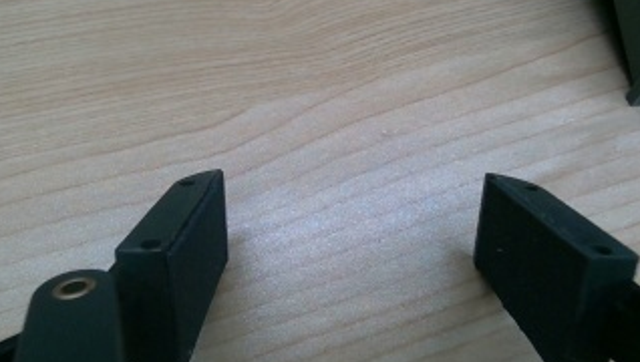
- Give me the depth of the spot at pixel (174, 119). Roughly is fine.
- approx. 13 cm
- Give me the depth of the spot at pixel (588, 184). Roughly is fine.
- approx. 13 cm
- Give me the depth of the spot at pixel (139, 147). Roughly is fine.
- approx. 13 cm
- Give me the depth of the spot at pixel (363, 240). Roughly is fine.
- approx. 12 cm
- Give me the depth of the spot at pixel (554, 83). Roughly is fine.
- approx. 14 cm
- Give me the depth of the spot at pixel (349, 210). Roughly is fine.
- approx. 12 cm
